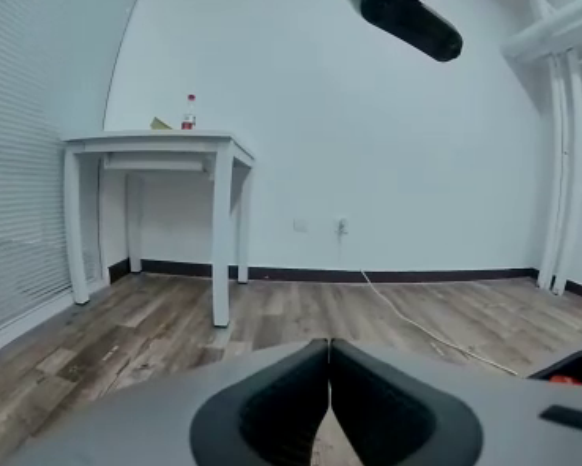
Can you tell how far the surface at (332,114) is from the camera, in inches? 53.7 in from the camera.
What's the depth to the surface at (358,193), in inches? It's about 57.1 in away.
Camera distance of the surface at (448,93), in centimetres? 132.6 cm.
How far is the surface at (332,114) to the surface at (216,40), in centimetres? About 91.4 cm apart.
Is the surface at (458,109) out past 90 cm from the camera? yes
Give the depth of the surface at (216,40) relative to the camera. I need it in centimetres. Depth: 126.8 cm.
